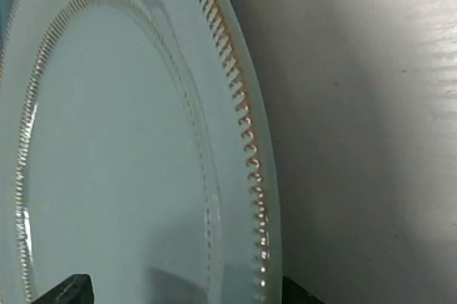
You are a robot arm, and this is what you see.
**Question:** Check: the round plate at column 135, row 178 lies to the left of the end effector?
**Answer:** Yes

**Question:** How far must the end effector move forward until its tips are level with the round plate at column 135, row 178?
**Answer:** 0.045 m

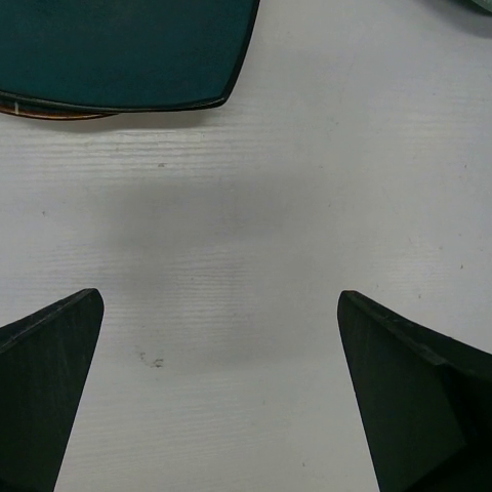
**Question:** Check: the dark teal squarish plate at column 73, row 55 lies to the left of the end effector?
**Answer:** Yes

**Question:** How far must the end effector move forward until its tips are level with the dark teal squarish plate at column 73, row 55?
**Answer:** 0.105 m

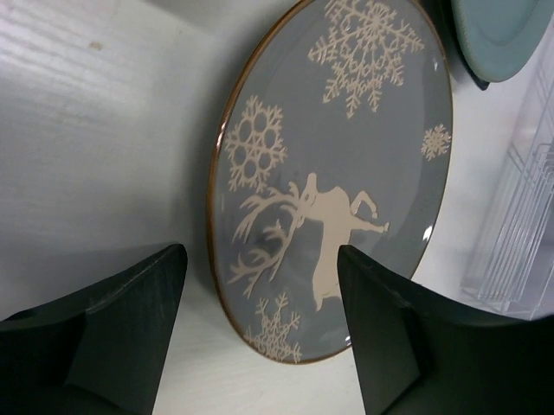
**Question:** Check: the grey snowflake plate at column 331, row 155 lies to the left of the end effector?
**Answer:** No

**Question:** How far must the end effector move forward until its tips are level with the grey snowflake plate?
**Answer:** 0.065 m

